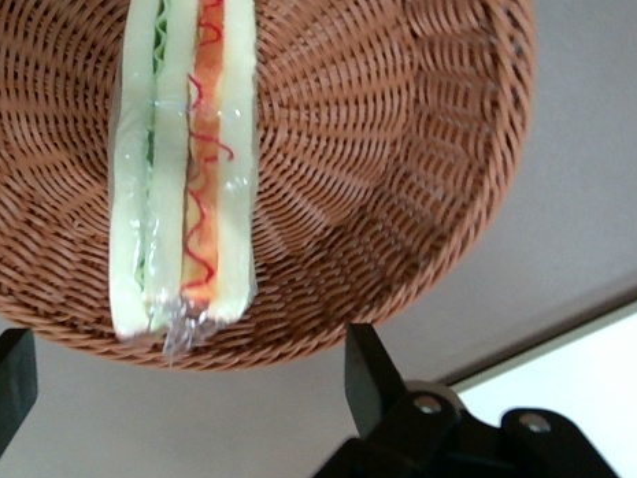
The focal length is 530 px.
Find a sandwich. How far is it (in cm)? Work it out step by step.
Pixel: (184, 140)
Endpoints: (113, 143), (256, 143)
Size in the image = 256 - 113 = 143 px
True size: about 5.4 cm
Depth = focal length * true size / size in the image = 530 * 5.4 / 143 = 20.0 cm
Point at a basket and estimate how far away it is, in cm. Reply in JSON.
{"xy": [392, 71], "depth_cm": 26.4}
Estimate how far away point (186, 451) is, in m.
0.44
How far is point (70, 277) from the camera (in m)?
0.30
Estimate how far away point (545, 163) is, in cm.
31.4
